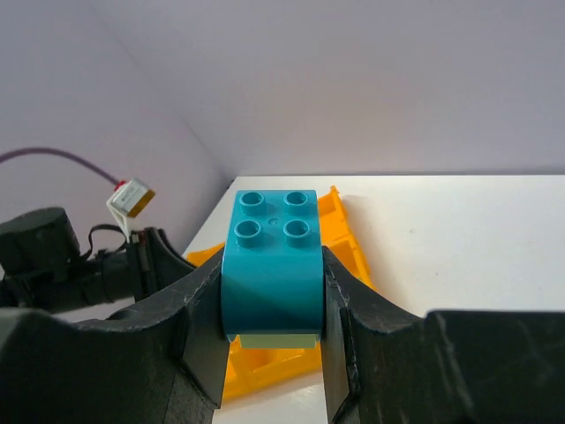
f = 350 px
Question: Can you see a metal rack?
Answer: no

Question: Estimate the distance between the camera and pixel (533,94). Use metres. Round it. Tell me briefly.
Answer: About 0.50 meters.

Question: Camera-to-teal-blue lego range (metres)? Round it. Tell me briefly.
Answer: Depth: 0.11 meters.

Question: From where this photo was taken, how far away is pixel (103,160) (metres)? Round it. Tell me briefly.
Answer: Approximately 0.80 meters.

